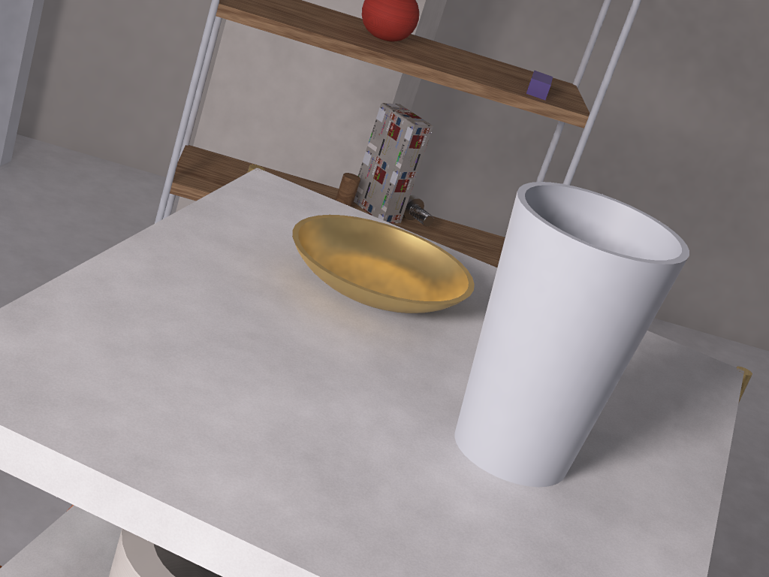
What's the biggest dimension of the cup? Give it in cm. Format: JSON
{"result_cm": 11.8}
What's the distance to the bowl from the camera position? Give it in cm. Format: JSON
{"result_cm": 67.2}
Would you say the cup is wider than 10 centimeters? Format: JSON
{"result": false}
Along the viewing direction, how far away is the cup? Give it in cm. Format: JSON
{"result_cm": 49.0}
